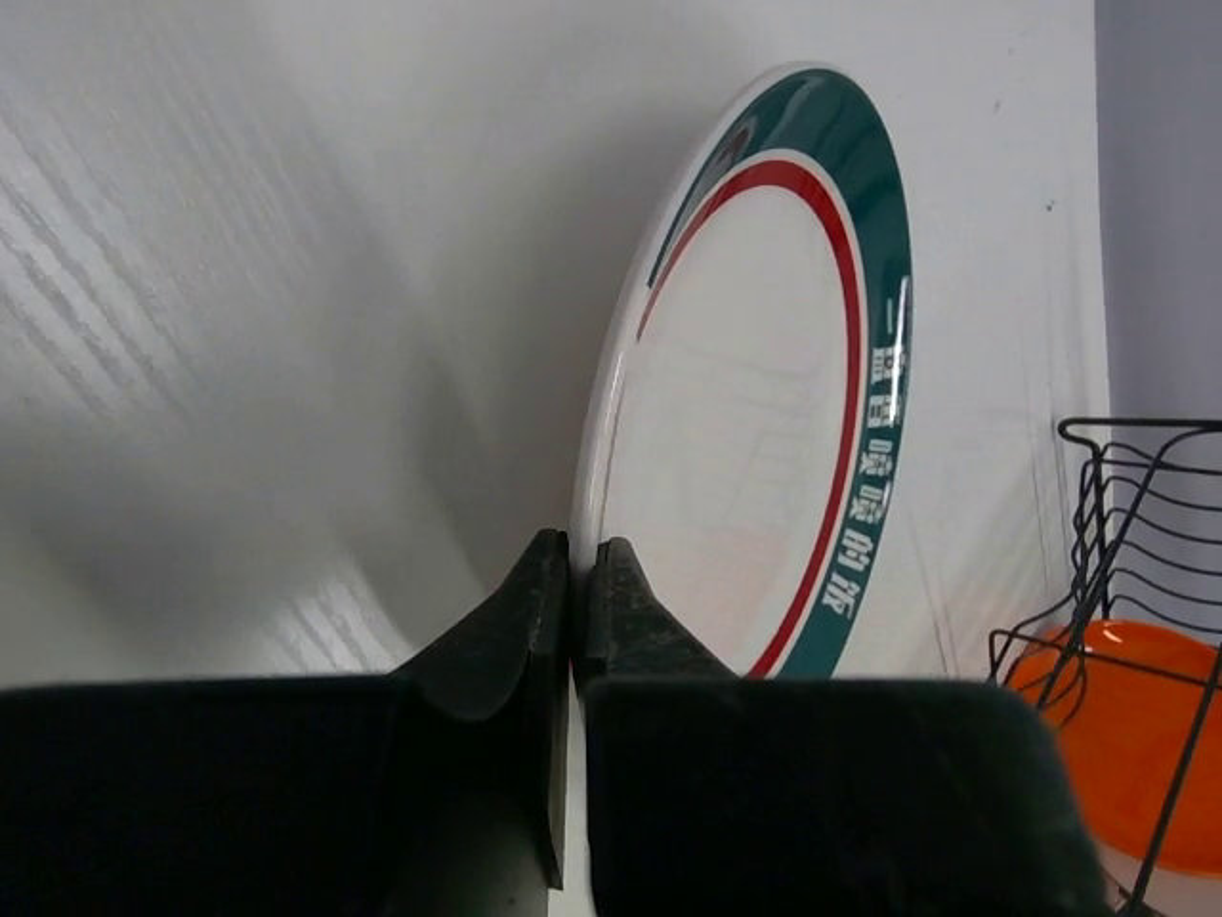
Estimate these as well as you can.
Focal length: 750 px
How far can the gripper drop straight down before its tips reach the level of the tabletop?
about 0.033 meters
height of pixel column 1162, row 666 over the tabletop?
about 0.065 meters
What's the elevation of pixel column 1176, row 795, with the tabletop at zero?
about 0.089 meters
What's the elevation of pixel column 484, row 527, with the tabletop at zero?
about 0.000 meters
